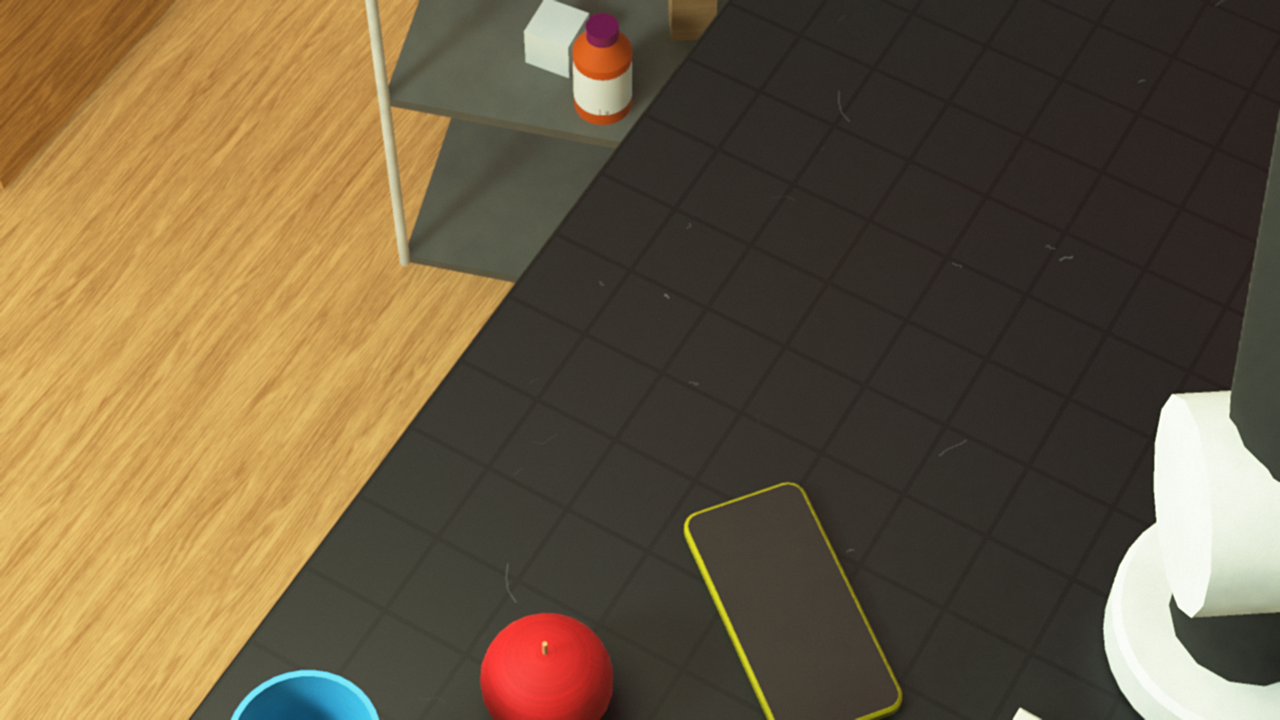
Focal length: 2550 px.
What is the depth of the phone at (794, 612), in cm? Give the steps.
Physical size ≈ 7.2 cm
Endpoints: (732, 641), (850, 587)
Size in the image = √((850 - 732)² + (641 - 587)²) = 130 px
Distance = focal length · physical size / size in the image = 2550 · 7.2 / 130 = 141.2 cm
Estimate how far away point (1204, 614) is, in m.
1.226
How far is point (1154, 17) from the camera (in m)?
1.608
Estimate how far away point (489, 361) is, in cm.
146.8
